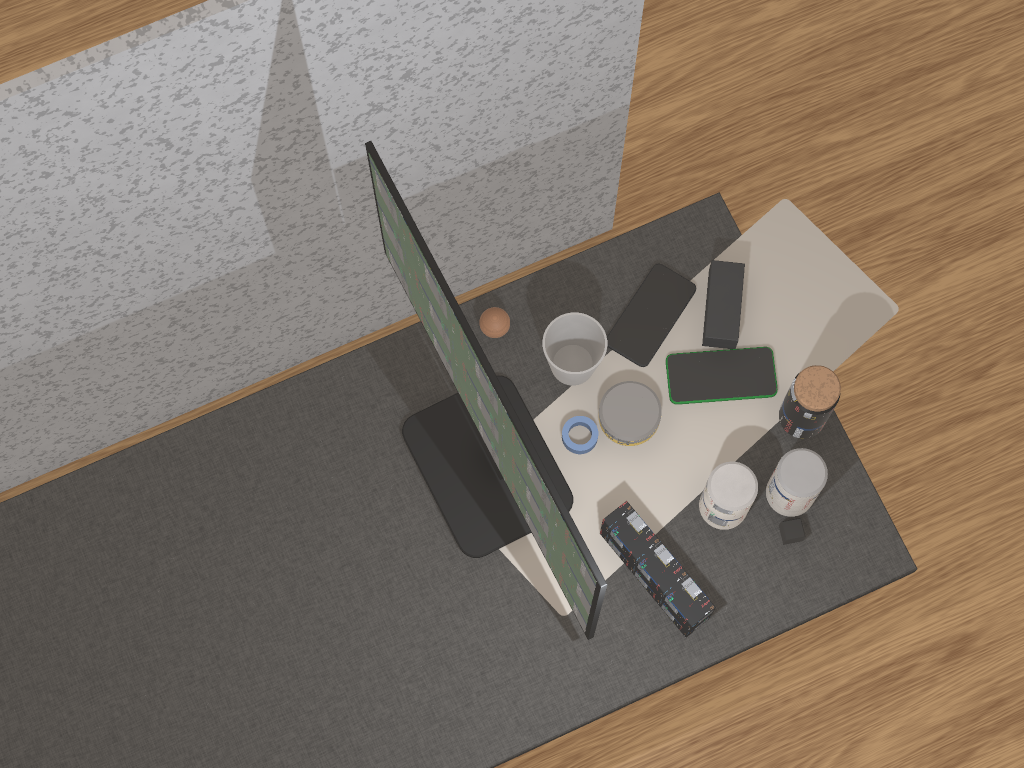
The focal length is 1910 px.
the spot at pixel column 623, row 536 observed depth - 248 centimetres
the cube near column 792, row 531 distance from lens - 255 centimetres
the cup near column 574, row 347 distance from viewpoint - 265 centimetres
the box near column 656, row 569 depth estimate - 247 centimetres
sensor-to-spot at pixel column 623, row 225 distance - 358 centimetres
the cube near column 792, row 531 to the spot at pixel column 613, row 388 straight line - 31 centimetres
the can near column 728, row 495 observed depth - 247 centimetres
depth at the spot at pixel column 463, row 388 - 240 centimetres
